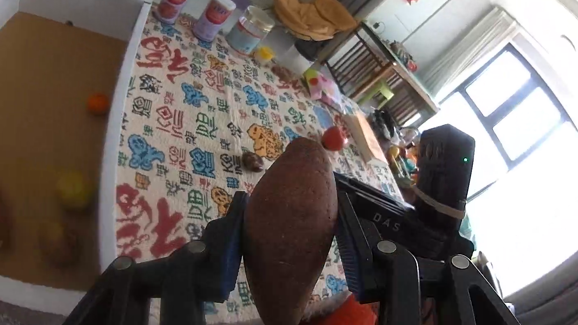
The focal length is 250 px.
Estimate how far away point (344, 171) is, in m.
0.69
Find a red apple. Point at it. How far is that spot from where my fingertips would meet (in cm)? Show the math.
Where the fingertips would meet: at (288, 199), depth ≈ 13.1 cm
Red apple: at (334, 140), depth ≈ 67.3 cm
Forward = object depth - fingertip depth = 67.3 - 13.1 = 54.2 cm
Right of the fingertips ≈ 12.1 cm
Down from the fingertips ≈ -1.6 cm
Distance = √(forward² + right² + down²) = √(54.2² + 12.1² + (-1.6)²) = 55.6 cm
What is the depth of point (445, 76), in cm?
303.6
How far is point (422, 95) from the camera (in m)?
2.55
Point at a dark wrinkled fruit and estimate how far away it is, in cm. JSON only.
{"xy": [291, 214], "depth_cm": 8.6}
